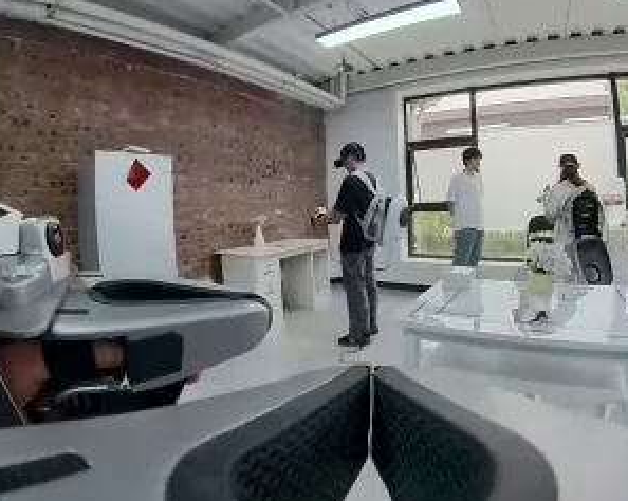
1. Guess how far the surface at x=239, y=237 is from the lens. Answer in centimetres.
About 341.4 cm from the camera.
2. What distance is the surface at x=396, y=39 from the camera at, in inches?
Around 110.6 in.
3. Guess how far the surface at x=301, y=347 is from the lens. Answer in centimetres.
It's about 263.3 cm away.
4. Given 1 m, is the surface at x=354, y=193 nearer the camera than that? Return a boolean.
False
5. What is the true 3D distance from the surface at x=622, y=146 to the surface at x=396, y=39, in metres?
Close to 2.768 m.
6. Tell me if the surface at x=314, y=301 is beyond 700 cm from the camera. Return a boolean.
False
